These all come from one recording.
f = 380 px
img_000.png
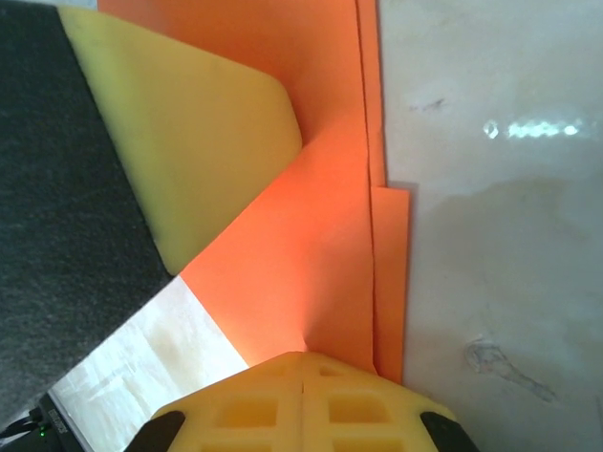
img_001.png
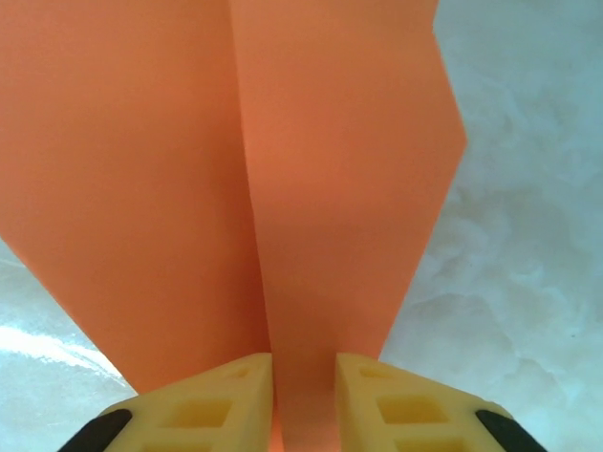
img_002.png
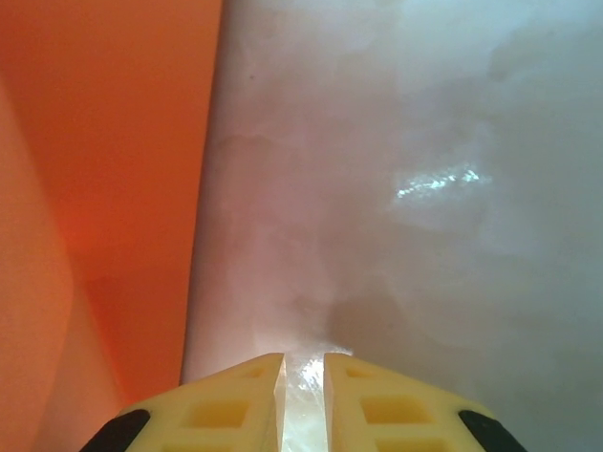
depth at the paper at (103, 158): 114 millimeters.
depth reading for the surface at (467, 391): 85 millimeters.
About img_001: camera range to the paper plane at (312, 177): 93 millimeters.
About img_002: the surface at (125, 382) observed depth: 130 millimeters.
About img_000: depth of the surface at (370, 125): 68 millimeters.
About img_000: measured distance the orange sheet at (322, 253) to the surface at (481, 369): 37 millimeters.
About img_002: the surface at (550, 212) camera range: 72 millimeters.
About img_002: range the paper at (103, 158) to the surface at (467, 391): 119 millimeters.
